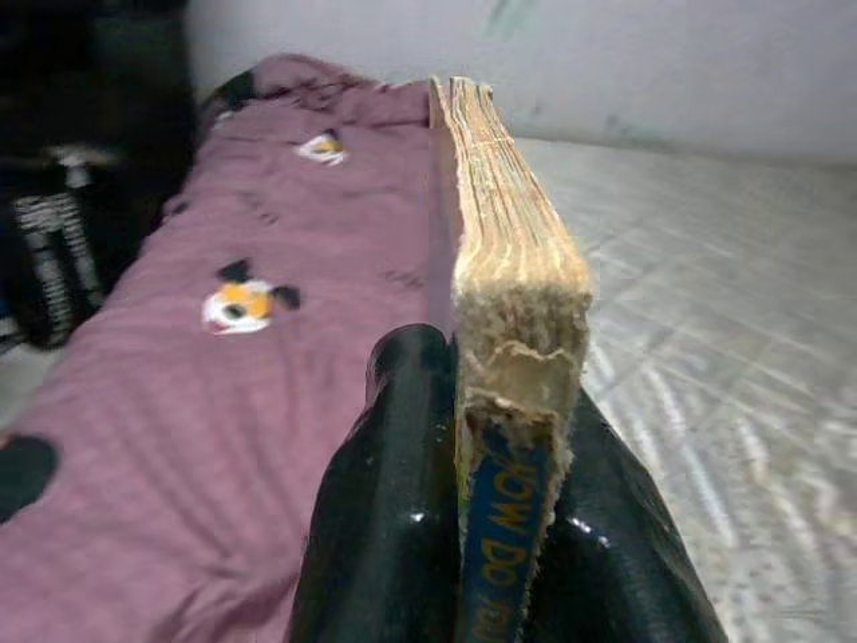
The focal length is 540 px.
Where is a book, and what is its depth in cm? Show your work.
Position in the image: (522, 291)
Edges: (458, 361), (584, 355)
Apparent size = √((584 - 458)² + (361 - 355)²) = 126 px
Real size ≈ 1.3 cm
Depth = focal length × real size / apparent size = 540 × 1.3 / 126 = 5.6 cm
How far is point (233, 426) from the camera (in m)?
0.500
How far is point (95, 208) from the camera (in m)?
1.014
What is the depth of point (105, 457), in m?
0.463
